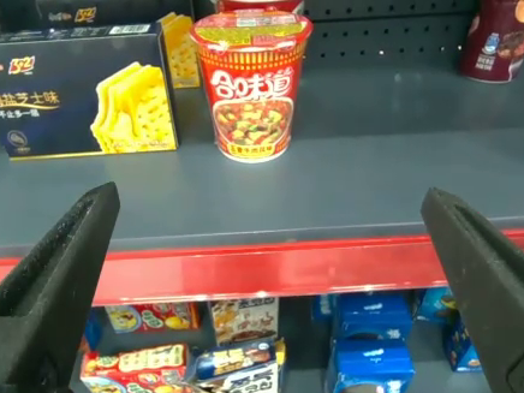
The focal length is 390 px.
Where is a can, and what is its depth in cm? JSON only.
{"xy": [251, 41], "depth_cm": 26.5}
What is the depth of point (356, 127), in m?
0.37
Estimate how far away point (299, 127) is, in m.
0.37
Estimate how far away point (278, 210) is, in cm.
28.8
